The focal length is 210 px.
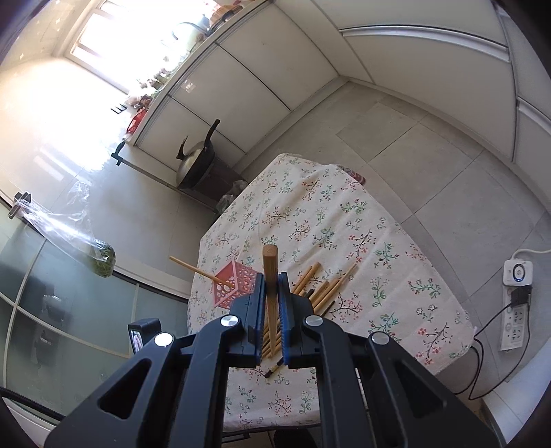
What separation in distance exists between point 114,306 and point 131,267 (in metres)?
0.154

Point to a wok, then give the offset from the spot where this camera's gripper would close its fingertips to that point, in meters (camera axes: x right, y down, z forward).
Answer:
[195,162], offset (-0.390, -0.370, 0.871)

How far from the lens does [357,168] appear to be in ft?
2.506

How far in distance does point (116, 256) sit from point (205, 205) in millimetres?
747

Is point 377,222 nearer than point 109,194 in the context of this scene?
Yes

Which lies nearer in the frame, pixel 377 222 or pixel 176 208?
pixel 377 222

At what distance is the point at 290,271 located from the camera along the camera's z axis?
42.3cm

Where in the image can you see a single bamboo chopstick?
[269,272]

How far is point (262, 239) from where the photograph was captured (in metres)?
0.531

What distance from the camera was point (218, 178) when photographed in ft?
3.731

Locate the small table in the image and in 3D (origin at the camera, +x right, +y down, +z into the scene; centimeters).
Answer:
(343, 223), at (13.5, -0.8, 38.3)

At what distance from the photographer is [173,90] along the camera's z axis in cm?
93.5

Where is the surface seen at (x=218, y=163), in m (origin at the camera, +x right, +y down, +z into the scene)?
(-0.298, -0.360, 1.131)

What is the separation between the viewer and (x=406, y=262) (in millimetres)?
267

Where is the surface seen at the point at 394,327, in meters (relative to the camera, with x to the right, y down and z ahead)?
(0.171, 0.139, 0.238)

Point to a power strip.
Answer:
[511,335]

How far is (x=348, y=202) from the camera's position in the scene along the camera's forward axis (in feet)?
1.289

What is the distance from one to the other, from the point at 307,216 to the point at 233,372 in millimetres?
393

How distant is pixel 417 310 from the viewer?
22.5 cm

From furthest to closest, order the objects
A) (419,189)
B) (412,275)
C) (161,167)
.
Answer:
1. (161,167)
2. (419,189)
3. (412,275)

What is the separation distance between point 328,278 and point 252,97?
114.0cm
